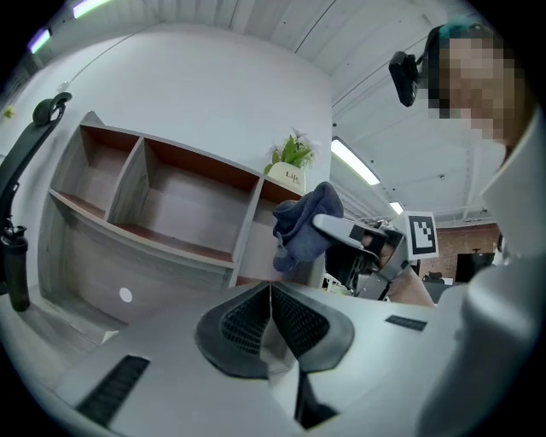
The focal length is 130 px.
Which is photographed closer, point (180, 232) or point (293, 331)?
point (293, 331)

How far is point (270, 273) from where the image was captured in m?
0.423

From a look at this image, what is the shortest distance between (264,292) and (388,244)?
0.169 m

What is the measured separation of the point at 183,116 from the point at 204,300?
0.564m

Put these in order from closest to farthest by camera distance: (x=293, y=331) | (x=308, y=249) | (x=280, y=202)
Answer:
(x=293, y=331) → (x=308, y=249) → (x=280, y=202)

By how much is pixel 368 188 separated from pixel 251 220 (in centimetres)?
325.1

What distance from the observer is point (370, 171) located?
1.554 meters

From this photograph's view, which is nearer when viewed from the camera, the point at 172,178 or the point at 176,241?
the point at 176,241

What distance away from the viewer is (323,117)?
0.640m

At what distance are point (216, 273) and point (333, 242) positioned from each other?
0.329 m

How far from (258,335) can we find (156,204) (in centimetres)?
41.4

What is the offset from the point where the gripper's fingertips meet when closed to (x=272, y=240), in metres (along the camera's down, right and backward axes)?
(0.022, 0.001, -0.329)

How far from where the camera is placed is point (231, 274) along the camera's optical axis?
261mm

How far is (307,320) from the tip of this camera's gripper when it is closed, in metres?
0.049

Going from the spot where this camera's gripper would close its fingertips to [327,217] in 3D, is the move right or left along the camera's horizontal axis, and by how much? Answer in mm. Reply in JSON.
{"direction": "right", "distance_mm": 75}

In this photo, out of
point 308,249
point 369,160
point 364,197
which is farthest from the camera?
point 364,197

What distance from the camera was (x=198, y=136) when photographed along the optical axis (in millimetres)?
357

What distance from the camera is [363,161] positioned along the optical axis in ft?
4.860

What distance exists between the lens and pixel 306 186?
512 millimetres

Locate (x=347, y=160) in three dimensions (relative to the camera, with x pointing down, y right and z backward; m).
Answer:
(-0.802, 1.061, -1.517)

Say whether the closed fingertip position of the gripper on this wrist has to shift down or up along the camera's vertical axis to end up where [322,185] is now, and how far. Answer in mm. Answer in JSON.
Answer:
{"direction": "up", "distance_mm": 106}

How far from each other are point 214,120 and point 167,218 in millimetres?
375

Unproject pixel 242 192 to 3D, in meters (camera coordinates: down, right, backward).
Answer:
(-0.085, -0.089, -0.410)

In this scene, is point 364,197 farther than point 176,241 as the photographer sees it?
Yes

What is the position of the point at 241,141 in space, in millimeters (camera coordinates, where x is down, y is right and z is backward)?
(-278, -104, -417)

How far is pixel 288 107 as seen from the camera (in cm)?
53.3

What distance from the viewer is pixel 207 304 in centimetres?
6.6
